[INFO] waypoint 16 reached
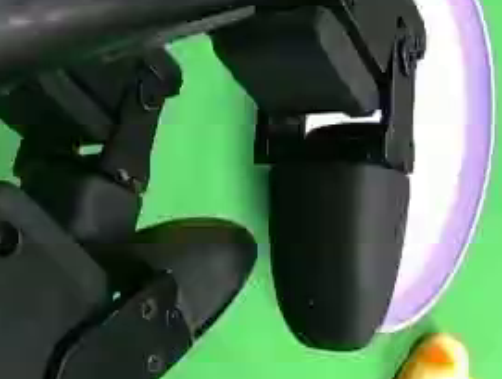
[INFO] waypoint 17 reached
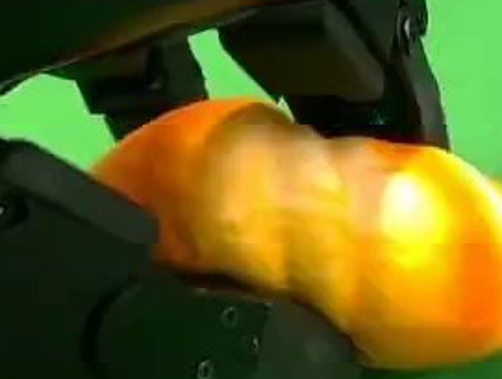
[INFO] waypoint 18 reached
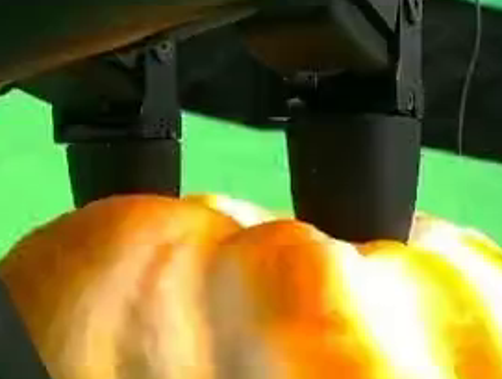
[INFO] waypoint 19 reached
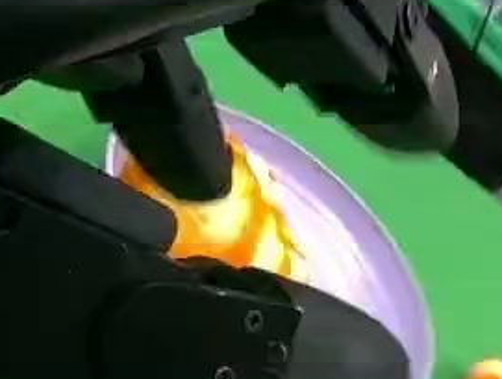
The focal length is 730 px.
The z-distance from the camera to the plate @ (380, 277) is 42 cm.
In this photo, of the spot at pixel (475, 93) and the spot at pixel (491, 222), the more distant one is the spot at pixel (475, 93).
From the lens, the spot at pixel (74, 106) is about 38 cm away.
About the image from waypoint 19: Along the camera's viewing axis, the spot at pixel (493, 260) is 59 cm out.
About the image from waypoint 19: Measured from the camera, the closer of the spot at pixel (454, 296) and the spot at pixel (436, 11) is the spot at pixel (454, 296).
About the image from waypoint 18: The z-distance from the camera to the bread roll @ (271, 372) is 10 cm.
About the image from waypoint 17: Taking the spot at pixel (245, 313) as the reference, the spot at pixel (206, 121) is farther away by 2 cm.
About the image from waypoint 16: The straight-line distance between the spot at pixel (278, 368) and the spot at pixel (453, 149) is 18 cm.
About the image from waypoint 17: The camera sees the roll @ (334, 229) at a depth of 12 cm.
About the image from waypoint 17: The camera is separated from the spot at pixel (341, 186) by 12 cm.
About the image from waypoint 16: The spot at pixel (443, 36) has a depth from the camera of 40 cm.
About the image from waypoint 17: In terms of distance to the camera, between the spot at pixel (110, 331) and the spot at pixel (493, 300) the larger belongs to the spot at pixel (493, 300).
